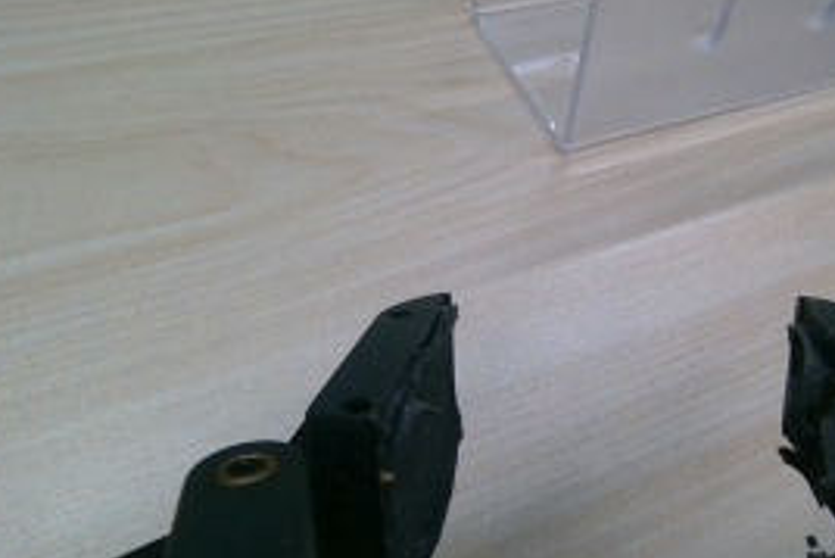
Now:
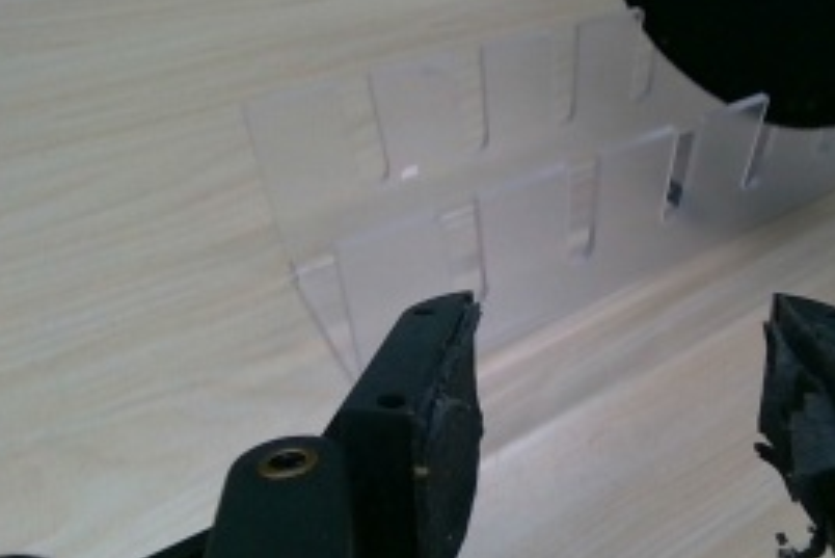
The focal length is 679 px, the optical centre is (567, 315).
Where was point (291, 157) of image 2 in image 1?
out of view
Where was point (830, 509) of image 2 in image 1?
on the gripper
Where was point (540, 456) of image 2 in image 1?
[743, 229]
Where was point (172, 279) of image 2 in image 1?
out of view
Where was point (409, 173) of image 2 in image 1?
out of view
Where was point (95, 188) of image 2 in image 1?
out of view
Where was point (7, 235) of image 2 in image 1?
out of view
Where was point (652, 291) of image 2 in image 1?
out of view
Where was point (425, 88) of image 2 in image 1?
out of view
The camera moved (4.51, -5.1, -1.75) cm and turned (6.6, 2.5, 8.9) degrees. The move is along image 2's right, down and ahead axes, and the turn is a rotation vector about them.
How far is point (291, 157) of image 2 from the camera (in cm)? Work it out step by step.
Same point in image 1: out of view, so can't triangulate
Depth by eye ≈ 20.3 cm
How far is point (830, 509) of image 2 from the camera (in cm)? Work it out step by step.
Same point in image 1: it moves with the camera, so can't triangulate
Depth by eye ≈ 8.2 cm
